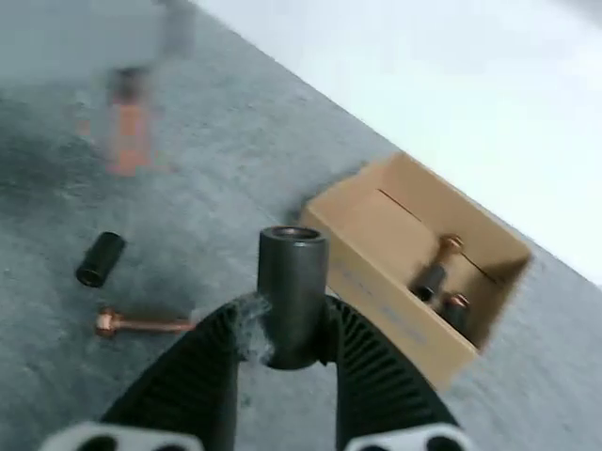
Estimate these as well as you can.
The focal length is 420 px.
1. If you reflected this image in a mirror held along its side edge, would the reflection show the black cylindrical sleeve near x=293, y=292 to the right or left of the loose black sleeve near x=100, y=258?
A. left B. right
A
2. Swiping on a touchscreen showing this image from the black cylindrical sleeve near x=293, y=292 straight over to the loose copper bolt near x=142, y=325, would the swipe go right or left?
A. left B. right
A
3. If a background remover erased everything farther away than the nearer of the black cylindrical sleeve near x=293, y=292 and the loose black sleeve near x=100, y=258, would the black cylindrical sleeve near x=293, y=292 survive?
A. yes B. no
A
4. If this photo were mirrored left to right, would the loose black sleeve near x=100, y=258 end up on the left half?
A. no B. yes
A
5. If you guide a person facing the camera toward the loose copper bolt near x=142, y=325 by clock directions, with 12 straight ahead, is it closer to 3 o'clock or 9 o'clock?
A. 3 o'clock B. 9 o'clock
A
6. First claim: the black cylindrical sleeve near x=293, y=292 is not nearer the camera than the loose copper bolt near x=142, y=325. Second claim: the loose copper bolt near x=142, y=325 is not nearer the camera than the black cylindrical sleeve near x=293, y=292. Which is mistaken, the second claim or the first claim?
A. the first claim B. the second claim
A
